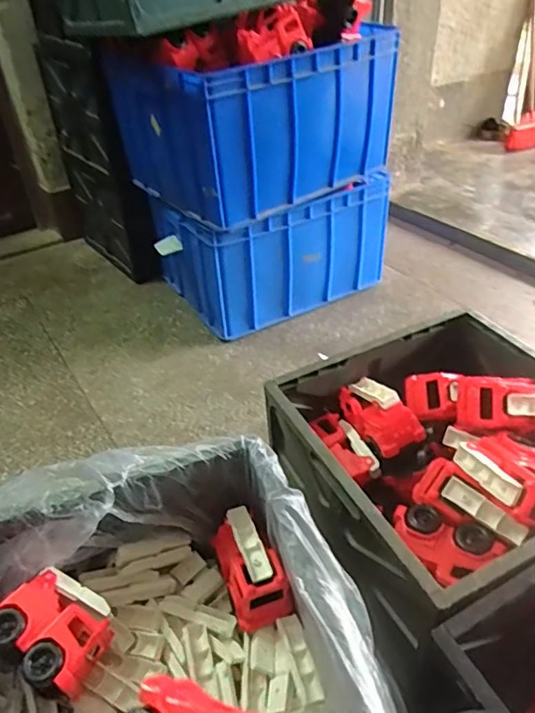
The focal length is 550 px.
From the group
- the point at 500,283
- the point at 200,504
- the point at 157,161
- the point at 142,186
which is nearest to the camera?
the point at 200,504

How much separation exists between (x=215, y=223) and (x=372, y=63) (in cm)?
54.0

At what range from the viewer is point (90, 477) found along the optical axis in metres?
0.76

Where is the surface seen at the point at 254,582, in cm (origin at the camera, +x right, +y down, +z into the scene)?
(-1.8, 31.8, 77.2)

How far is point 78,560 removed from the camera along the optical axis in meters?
0.83

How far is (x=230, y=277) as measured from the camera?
4.910 feet

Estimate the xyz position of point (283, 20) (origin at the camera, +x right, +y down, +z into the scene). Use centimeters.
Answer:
(3.4, -70.6, 115.2)

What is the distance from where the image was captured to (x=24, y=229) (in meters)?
2.22

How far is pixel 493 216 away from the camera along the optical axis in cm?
217.1

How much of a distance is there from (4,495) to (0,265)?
1.53 metres

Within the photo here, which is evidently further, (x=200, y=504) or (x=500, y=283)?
(x=500, y=283)

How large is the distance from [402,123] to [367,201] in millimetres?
819

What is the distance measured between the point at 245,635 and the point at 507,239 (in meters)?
1.74

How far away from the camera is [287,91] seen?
1.21 meters

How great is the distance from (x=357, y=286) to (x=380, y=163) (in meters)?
0.40

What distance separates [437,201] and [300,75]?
1.27 metres

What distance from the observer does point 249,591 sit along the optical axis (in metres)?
0.76

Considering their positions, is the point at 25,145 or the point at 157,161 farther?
the point at 25,145

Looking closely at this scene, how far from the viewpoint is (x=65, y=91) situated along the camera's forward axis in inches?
63.60

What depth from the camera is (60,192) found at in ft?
6.60

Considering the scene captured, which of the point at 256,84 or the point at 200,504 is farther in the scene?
the point at 256,84

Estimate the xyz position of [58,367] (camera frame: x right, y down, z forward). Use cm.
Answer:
(-60.1, 3.3, 158.1)

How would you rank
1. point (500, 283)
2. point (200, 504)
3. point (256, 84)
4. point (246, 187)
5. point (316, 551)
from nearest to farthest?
point (316, 551) < point (200, 504) < point (256, 84) < point (246, 187) < point (500, 283)
